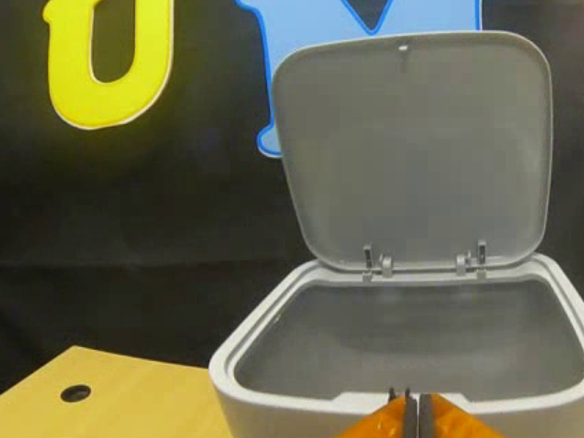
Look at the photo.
I'm trying to tell which is farther from the camera, the surface at (240, 256) or the bin at (412, 368).
1) the bin at (412, 368)
2) the surface at (240, 256)
2) the surface at (240, 256)
the surface at (179, 65) or the surface at (88, 276) nearer to camera
1) the surface at (88, 276)
2) the surface at (179, 65)
2) the surface at (179, 65)
Find the distance between the surface at (397, 276) and the camera.
1) 47.7 centimeters
2) 33.4 centimeters
2) 33.4 centimeters
